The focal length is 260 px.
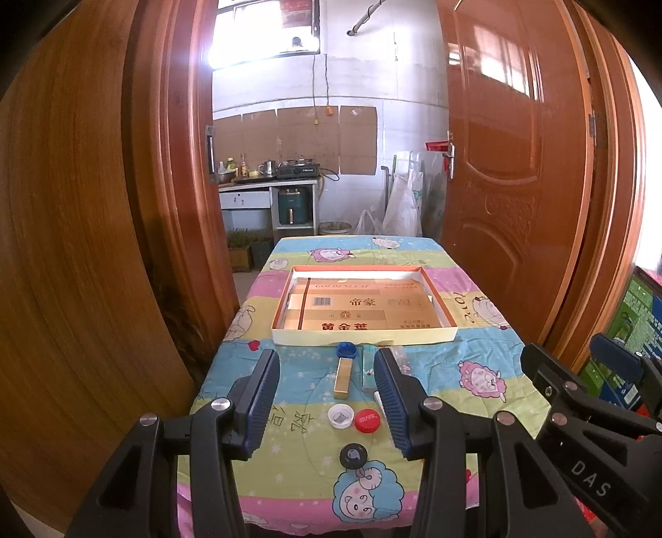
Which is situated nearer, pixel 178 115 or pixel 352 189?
pixel 178 115

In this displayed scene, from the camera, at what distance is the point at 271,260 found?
0.70 m

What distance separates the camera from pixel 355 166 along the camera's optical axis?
2.10m

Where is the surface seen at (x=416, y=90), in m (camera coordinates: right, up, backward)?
(0.811, 1.837, -1.707)

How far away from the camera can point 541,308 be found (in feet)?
1.81

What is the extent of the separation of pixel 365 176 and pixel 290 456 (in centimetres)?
228.9

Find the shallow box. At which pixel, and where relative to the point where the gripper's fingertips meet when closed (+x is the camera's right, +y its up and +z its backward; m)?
[447, 333], offset (0.192, -0.036, -0.245)

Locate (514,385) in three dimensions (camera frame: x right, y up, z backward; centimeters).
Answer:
(28.3, -14.6, -29.1)

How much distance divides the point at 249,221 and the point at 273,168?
0.53 metres

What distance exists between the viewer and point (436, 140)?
194.7cm

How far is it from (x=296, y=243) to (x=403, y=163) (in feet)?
5.92

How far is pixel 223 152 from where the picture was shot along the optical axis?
80.03 inches

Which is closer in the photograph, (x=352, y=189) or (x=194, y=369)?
(x=194, y=369)

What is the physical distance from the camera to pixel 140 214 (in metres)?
0.26

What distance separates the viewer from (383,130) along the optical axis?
1.94m

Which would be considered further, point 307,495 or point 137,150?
point 137,150

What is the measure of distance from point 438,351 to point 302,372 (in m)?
0.21

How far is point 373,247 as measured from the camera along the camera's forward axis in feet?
2.50
